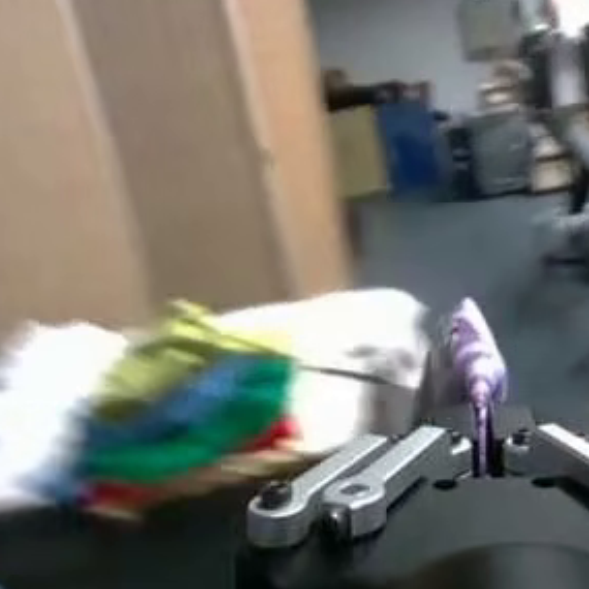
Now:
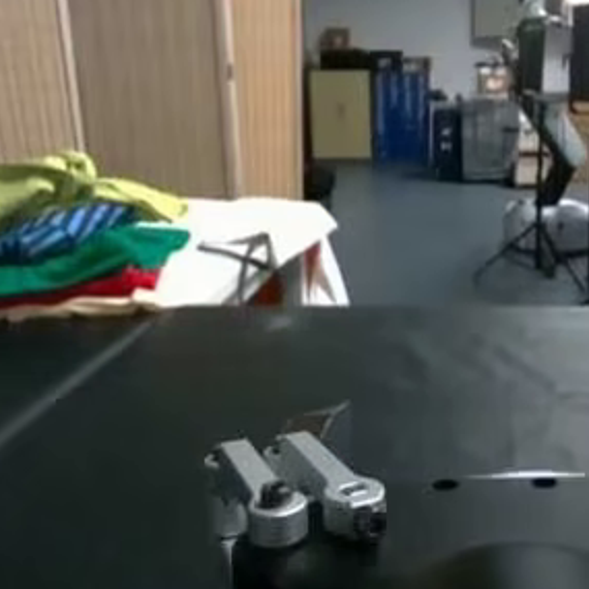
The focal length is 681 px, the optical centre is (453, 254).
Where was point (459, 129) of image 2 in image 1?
[471, 146]
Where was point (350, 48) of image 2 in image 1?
[350, 87]
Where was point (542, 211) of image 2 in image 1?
[575, 221]
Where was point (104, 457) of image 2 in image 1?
out of view
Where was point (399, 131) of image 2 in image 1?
[410, 157]
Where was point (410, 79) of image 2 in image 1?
[412, 106]
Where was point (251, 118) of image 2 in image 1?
[289, 194]
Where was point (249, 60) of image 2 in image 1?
[278, 139]
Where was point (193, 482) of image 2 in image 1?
out of view
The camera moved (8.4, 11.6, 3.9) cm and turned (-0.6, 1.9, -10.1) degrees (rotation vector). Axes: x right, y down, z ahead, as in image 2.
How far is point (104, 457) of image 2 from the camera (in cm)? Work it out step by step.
In image 1: out of view, so can't triangulate
Depth ≈ 40.8 cm
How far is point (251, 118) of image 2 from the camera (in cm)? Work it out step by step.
In image 1: (289, 194)
Lens distortion: small
With the camera's turn undone = (289, 194) rotated by (0.6, -1.9, 10.1) degrees = (279, 156)
Shift in y = 156 - 118 = 38 px
Pixels from centre = 156 - 254 = -98 px
Depth = (focal length * move down - pixels from centre * move ahead) / shift = (681 * 11.6 - (-98) * 3.9) / 38 = (7899.6 - (-382.2)) / 38 = 8281.8 / 38 = 217.9 cm
